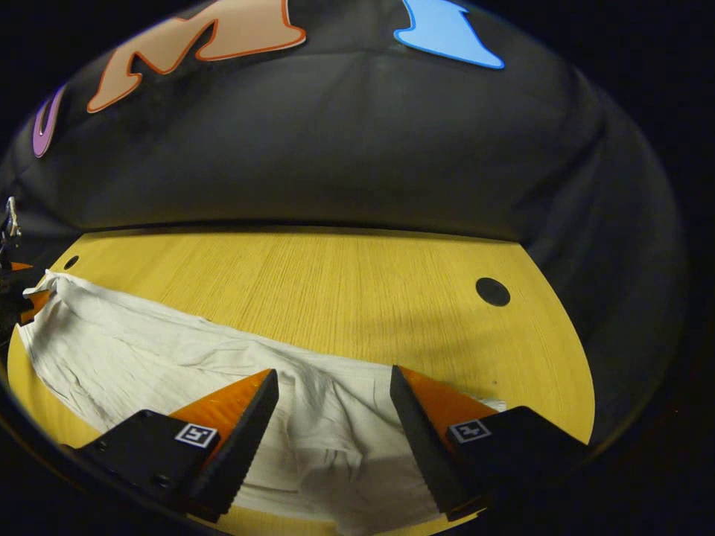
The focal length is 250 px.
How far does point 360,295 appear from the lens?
0.830 ft

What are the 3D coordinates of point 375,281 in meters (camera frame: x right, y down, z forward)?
(0.020, 0.018, 0.271)

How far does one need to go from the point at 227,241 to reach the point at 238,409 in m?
0.301

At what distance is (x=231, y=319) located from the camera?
21.4cm

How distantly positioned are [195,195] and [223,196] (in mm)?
48

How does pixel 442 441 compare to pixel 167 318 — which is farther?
pixel 167 318

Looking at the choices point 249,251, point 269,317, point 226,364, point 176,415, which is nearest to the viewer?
point 176,415

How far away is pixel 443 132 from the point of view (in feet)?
0.705

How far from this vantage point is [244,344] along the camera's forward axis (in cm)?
17.9

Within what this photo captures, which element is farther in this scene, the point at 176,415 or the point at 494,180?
the point at 494,180

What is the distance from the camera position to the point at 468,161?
0.246m

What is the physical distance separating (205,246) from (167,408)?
10.58 inches

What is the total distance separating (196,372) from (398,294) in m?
0.221

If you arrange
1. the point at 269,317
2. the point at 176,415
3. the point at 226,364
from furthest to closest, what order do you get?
the point at 269,317
the point at 226,364
the point at 176,415

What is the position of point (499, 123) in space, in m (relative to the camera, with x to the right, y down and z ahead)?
(0.172, -0.190, 0.191)

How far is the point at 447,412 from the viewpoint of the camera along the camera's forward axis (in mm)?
84

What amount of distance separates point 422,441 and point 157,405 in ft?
0.673

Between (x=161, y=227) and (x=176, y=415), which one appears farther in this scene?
(x=161, y=227)

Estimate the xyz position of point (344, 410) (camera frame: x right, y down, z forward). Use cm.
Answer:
(-0.7, 11.8, 14.6)

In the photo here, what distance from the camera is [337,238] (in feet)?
1.097

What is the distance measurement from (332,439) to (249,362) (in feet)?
0.321

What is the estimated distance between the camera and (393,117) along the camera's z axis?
0.202 metres

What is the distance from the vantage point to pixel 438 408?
0.089 metres
